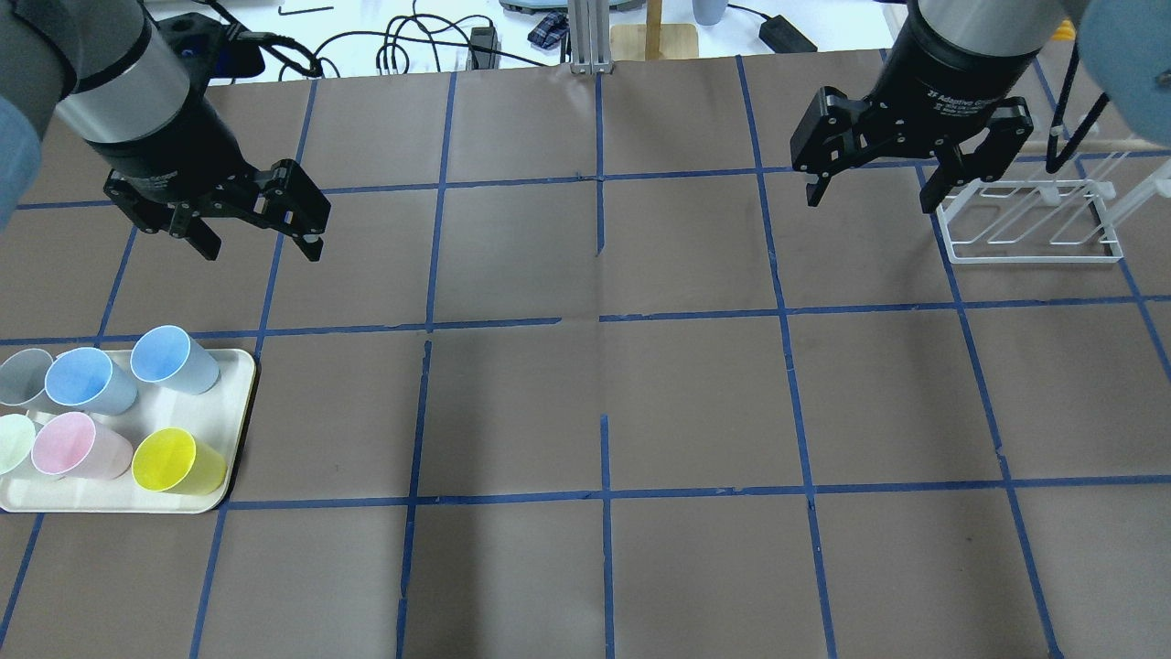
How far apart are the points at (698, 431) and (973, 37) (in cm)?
55.0
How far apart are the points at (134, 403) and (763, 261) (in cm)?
88.5
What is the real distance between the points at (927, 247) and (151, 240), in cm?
115.4
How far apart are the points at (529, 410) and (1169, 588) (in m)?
0.757
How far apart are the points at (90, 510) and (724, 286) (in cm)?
87.1
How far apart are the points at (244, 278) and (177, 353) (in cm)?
14.7
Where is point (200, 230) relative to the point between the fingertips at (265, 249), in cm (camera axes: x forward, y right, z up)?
-2.0, -4.4, 1.4
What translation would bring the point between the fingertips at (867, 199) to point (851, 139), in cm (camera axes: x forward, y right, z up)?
-5.6, -3.6, 3.2
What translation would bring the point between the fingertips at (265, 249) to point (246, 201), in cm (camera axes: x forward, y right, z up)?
-8.0, 2.6, 2.6
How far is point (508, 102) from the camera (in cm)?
105.2
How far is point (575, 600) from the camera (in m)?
0.739
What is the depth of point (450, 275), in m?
0.927
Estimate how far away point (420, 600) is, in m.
0.745
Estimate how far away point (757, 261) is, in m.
0.905
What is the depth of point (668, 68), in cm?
106.2
